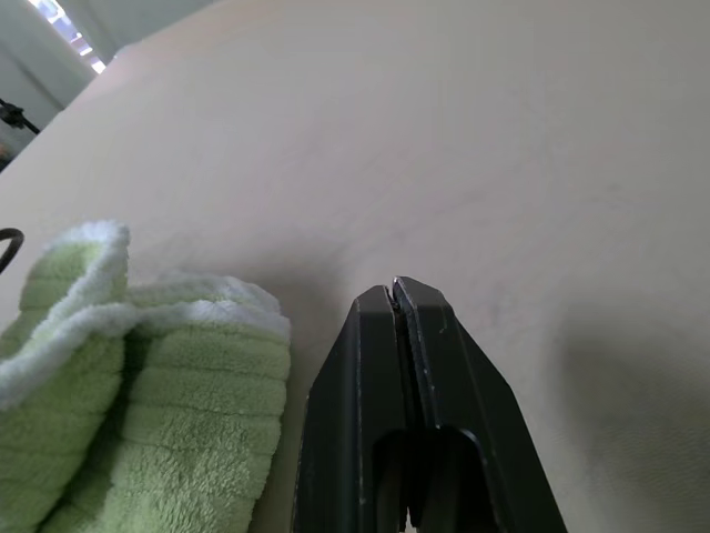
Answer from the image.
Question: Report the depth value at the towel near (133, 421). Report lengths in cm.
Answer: 11.7 cm or so.

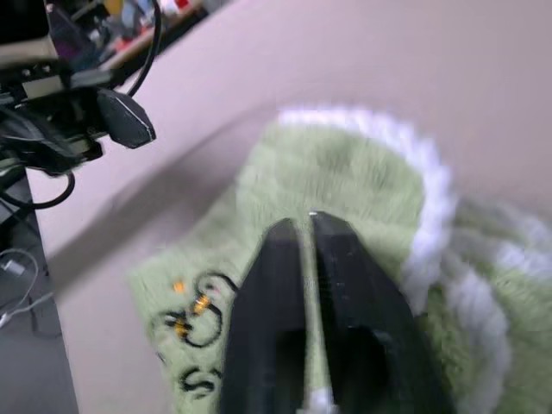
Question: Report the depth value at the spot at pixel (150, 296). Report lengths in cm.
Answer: 18.8 cm or so.

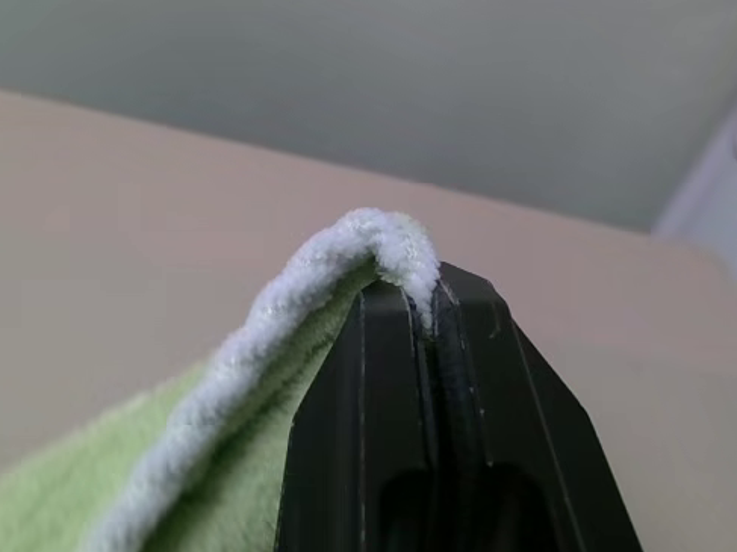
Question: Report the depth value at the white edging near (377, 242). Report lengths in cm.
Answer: 9.3 cm or so.

